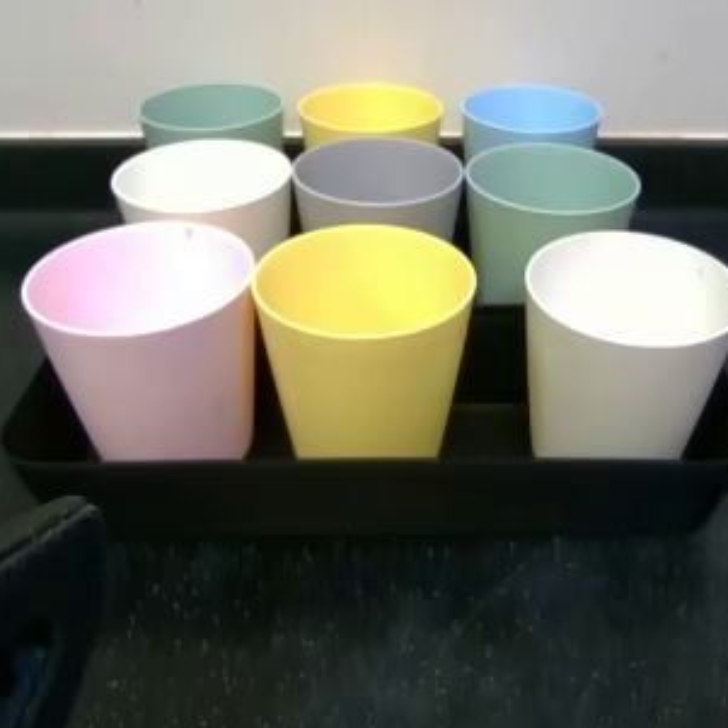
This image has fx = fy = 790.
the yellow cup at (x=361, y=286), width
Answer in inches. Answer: 2.6 in
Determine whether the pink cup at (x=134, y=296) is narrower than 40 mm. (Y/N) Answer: N
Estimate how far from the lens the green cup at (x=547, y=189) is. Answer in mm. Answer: 368 mm
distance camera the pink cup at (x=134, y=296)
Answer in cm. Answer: 29.3 cm
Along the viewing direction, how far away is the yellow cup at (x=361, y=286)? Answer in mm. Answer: 299 mm
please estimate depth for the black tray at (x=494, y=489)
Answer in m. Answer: 0.273 m
